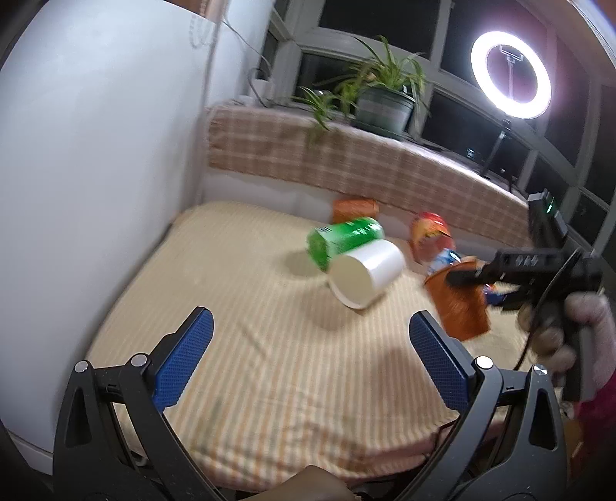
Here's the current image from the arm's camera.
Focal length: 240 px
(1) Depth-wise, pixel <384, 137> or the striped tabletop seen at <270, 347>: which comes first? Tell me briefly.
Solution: Should be the striped tabletop seen at <270, 347>.
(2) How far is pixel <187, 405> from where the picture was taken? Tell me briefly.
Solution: Looks like 15 cm.
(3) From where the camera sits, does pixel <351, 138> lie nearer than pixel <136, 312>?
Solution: No.
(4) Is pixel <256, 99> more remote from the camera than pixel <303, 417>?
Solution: Yes.
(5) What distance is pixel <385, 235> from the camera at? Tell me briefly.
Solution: Somewhere near 51 cm.
